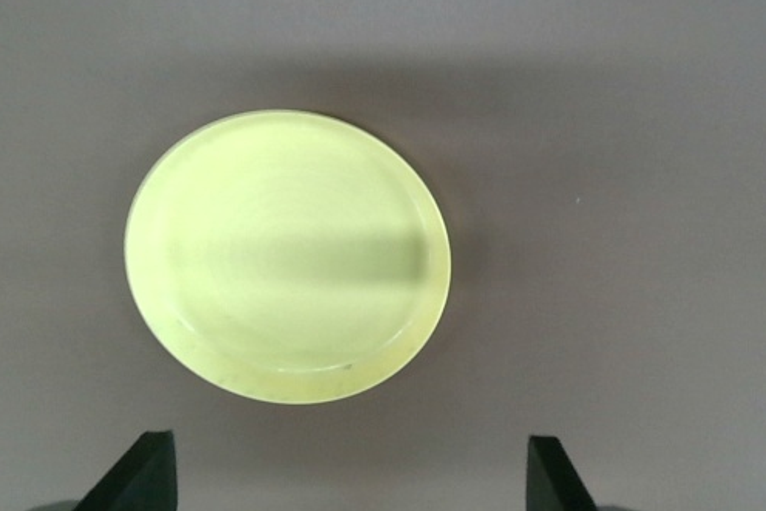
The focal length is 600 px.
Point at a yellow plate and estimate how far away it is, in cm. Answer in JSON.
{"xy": [288, 252], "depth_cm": 35.0}
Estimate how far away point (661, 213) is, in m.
0.35
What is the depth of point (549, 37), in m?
0.31
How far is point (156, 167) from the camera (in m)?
0.32
